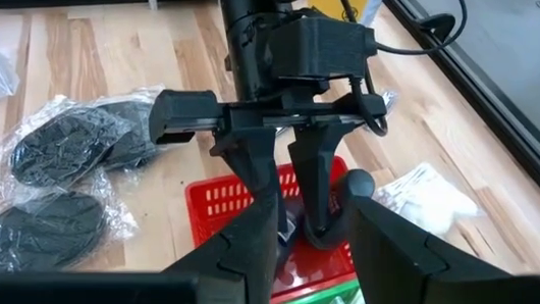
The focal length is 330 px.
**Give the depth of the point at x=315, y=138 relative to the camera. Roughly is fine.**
0.25 metres

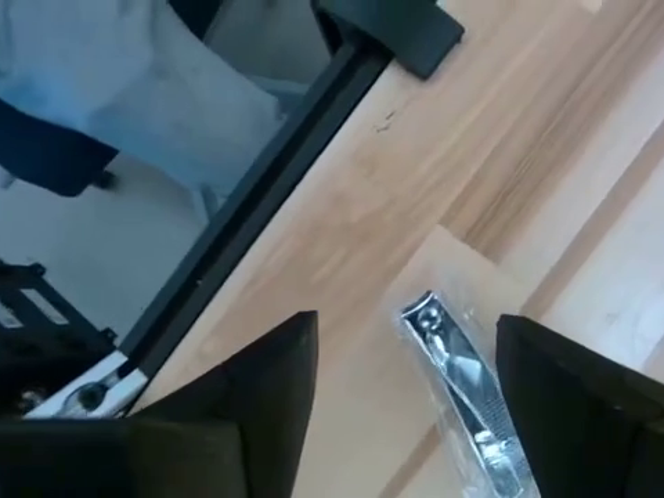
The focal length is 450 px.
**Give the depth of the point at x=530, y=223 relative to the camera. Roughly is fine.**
0.16 metres

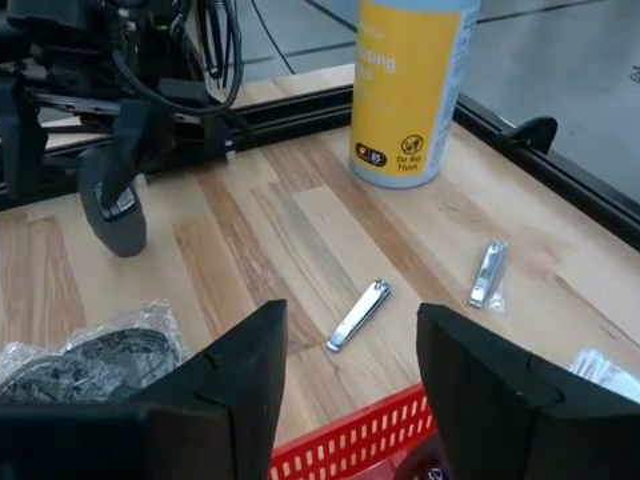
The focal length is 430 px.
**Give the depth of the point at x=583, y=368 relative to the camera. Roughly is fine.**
0.31 metres

